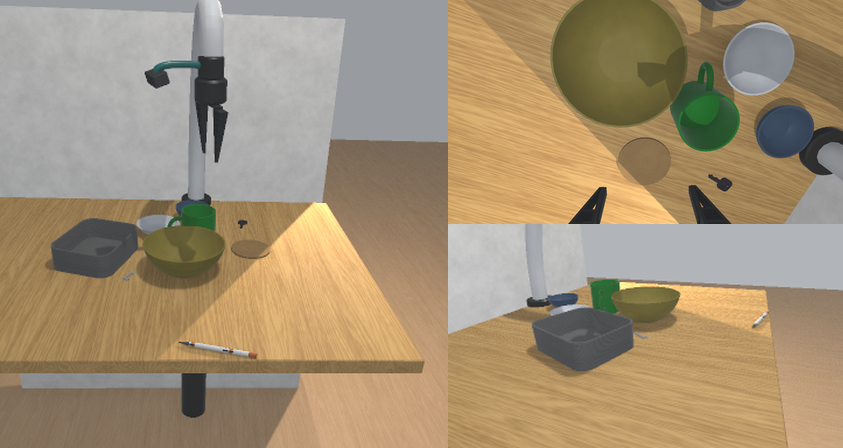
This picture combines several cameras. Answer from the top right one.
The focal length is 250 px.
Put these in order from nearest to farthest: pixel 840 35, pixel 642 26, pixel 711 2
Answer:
1. pixel 711 2
2. pixel 642 26
3. pixel 840 35

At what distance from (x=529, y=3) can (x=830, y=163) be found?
54.0 cm

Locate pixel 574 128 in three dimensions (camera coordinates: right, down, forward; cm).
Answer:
(-12.4, 2.9, 43.3)

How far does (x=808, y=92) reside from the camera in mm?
428

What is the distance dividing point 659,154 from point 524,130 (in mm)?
241

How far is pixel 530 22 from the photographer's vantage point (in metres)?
0.376

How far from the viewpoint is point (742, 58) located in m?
0.402

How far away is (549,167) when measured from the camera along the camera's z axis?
45.5 cm

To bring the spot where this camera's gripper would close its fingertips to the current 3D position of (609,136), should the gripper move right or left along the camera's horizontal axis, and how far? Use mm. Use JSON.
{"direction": "left", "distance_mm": 65}

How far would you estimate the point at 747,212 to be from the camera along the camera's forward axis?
0.504 m

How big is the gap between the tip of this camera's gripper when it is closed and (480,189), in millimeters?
425

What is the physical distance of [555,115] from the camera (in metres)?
0.424

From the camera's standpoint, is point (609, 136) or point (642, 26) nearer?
point (642, 26)

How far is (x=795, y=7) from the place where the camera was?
15.12 inches

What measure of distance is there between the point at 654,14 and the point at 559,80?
159 mm

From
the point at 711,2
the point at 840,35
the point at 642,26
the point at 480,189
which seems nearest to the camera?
the point at 711,2

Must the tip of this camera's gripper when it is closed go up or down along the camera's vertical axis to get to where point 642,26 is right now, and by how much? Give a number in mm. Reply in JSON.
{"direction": "up", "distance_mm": 185}

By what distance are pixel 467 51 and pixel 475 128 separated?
0.129m

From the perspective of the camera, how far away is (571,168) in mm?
457

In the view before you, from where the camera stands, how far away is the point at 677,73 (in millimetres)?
359

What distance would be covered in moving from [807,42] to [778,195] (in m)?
0.292

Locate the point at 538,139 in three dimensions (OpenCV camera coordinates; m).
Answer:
(-0.187, 0.047, 0.436)

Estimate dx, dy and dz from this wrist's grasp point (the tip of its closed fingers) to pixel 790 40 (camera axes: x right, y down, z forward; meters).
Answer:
(0.216, -0.164, 0.189)

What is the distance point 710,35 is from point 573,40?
0.688ft

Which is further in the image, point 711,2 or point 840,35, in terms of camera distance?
point 840,35

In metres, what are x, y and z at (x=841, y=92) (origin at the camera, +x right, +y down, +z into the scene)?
(0.339, -0.034, 0.431)

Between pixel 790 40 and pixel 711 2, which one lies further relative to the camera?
pixel 790 40
